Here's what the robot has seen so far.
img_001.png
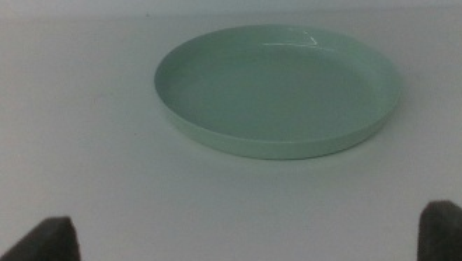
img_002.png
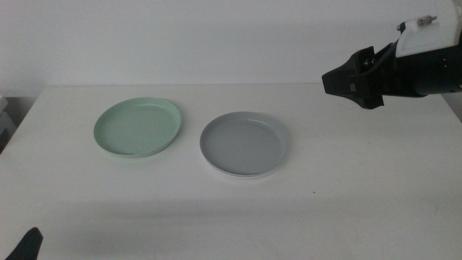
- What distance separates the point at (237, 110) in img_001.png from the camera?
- 46.4 cm.
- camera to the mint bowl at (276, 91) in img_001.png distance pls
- 48.7 cm.
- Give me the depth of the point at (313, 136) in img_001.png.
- 43.1 cm.
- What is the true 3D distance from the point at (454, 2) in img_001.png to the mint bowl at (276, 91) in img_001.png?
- 26.0 cm.
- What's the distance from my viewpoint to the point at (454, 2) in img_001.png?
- 63.2 cm.
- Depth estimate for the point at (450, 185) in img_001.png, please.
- 38.5 cm.
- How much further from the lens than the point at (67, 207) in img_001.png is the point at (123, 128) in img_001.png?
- 7.3 cm.
